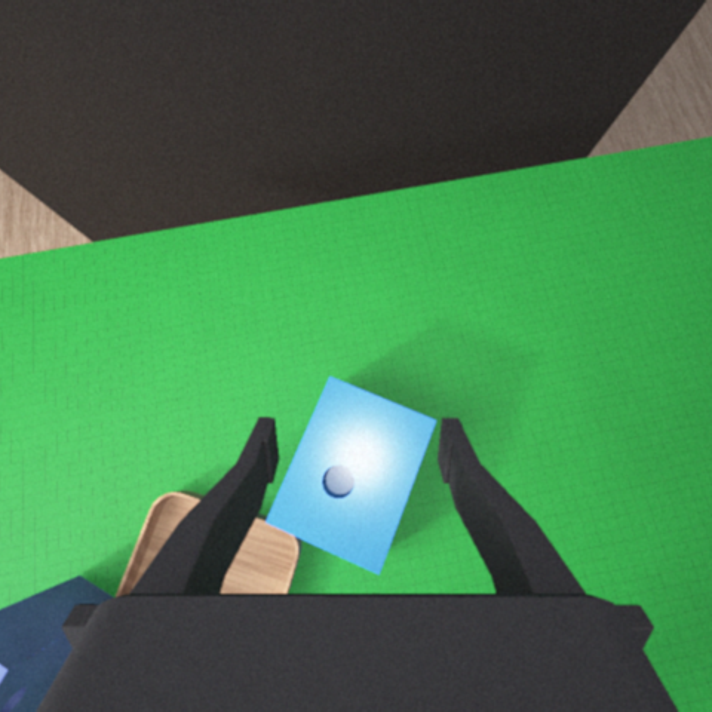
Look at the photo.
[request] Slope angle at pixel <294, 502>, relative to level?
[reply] 0°
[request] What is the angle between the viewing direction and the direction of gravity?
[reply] 13°
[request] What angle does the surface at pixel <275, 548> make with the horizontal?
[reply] 0°
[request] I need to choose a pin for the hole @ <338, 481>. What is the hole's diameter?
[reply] 24 mm
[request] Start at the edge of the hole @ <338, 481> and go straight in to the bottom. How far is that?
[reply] 33 mm
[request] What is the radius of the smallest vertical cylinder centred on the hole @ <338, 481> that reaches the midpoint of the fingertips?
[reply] 31 mm
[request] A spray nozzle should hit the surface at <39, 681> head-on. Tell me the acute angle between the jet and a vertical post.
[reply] 90°
